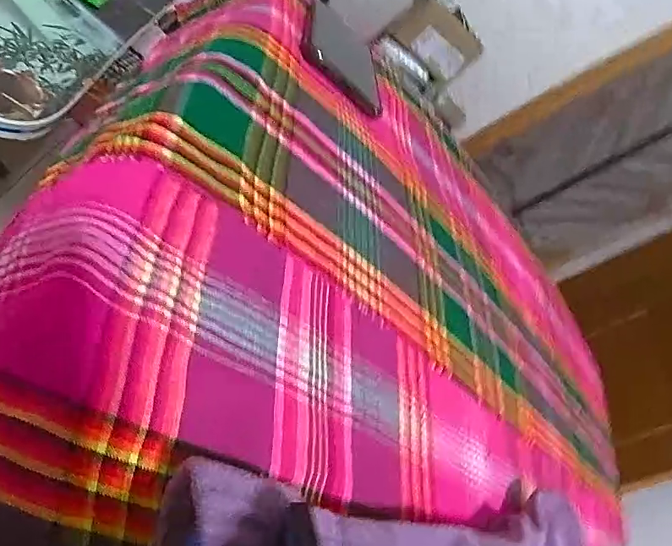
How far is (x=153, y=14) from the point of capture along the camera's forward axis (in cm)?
48.5

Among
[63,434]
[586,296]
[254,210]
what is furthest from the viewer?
[586,296]

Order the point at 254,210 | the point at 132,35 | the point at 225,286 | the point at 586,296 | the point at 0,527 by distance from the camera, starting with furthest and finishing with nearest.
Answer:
1. the point at 586,296
2. the point at 132,35
3. the point at 254,210
4. the point at 225,286
5. the point at 0,527

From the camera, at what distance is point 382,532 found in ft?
0.515

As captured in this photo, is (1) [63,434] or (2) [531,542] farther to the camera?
(2) [531,542]

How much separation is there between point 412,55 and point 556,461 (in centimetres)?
110.8

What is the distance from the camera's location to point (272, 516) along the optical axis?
11.9 cm

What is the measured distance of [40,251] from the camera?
5.32 inches

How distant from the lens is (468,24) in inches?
51.68

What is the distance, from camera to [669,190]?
177.5 centimetres

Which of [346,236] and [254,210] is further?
[346,236]

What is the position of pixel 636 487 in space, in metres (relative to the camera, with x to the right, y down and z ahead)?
(0.864, 0.527, 1.182)

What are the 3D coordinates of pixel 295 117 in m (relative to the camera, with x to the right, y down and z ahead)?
(-0.020, -0.088, 0.285)

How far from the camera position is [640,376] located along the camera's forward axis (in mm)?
1454

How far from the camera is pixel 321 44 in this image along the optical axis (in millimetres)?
370

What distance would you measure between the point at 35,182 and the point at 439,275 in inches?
35.77

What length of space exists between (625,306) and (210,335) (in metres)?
1.942

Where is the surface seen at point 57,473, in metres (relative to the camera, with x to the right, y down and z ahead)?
(-0.065, 0.046, 0.102)

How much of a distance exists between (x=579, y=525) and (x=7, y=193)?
1036mm

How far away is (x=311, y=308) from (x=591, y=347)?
1.779 m

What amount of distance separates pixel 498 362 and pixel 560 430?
15.2 centimetres

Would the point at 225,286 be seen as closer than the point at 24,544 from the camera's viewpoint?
No

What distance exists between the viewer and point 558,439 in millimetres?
442
